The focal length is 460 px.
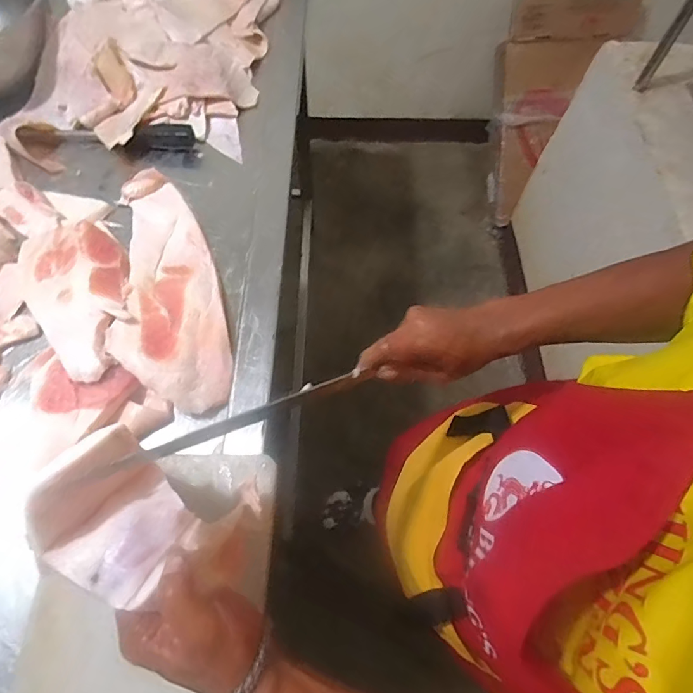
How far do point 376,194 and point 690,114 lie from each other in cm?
106.6

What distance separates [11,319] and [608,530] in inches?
27.43

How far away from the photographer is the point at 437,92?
5.713ft

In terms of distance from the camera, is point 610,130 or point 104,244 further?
point 610,130

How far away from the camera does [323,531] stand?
120.8cm

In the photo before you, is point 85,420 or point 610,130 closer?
point 85,420

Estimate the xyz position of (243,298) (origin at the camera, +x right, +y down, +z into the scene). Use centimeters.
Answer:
(-14.2, -6.6, 62.9)

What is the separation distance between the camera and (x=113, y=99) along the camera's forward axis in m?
0.73

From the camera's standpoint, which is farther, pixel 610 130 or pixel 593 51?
pixel 593 51

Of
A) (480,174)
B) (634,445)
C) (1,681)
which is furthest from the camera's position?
(480,174)

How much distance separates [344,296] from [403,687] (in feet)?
3.63

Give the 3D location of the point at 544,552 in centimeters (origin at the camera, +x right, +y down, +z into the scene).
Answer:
(12.5, 13.0, 28.9)

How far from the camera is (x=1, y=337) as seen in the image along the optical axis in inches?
22.94

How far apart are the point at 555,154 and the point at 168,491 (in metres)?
1.31

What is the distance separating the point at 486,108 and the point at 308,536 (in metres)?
1.68

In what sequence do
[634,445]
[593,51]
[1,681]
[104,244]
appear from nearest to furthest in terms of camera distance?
[634,445] < [1,681] < [104,244] < [593,51]

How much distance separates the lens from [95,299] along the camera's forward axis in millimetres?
560

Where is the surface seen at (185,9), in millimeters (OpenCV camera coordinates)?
(-307, -641, 868)

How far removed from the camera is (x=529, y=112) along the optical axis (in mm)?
1482

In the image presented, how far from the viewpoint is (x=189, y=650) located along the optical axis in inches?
11.29

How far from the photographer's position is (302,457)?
1.23 meters

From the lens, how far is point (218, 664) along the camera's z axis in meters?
0.29

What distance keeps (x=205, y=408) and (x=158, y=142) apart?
46.2 cm
